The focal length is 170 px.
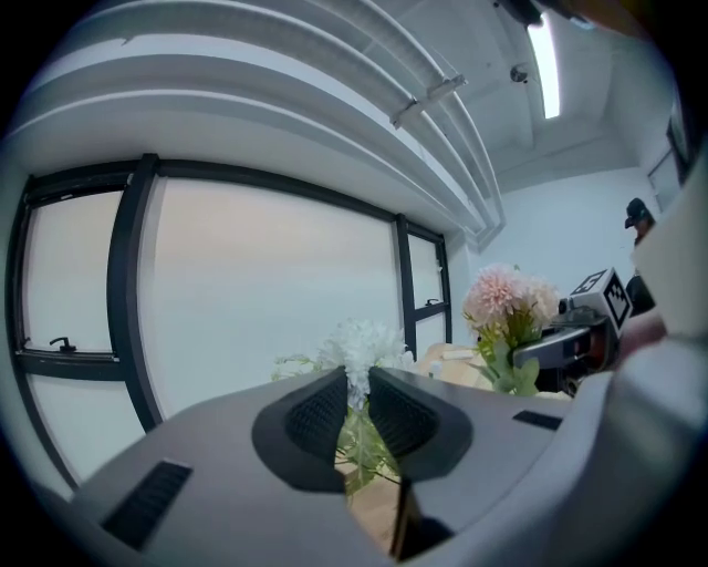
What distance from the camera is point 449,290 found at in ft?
6.12

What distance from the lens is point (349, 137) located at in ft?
2.39

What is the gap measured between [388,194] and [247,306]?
1.07 m

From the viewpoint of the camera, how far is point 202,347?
1.808 feet

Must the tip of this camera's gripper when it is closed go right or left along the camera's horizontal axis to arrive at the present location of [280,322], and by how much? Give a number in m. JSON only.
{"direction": "left", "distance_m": 0.377}

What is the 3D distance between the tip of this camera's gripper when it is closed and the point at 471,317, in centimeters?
13.1

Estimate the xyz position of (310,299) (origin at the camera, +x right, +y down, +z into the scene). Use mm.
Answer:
(-241, 83, 893)

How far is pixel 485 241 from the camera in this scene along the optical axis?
2.26 meters

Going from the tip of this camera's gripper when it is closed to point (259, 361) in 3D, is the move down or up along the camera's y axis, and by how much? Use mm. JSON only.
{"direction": "down", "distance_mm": 318}

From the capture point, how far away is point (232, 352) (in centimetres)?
63.0

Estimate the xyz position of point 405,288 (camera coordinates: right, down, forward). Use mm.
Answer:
(419, 33, 1332)

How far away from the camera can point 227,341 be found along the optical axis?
62.2 centimetres

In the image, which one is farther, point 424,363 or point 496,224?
point 496,224

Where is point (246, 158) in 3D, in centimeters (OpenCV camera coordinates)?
(-50.4, -58.6, 58.8)

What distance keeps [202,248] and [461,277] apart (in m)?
2.27

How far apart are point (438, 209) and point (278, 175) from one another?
4.081ft

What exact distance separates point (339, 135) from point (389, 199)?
56.4 centimetres

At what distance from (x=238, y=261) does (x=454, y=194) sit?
5.957ft

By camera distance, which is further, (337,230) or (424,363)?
(337,230)

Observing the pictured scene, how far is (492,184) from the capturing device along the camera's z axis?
1.10 metres

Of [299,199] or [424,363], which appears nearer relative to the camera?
[424,363]

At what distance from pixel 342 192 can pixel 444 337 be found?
192.7cm

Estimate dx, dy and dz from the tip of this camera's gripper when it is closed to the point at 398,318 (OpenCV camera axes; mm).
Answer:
(365, 232, 1248)

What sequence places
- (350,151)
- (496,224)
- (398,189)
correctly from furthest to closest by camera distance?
(496,224) → (398,189) → (350,151)

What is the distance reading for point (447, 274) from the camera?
6.152 feet

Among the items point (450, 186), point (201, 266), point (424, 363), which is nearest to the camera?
point (201, 266)

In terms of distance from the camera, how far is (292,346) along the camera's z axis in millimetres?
810
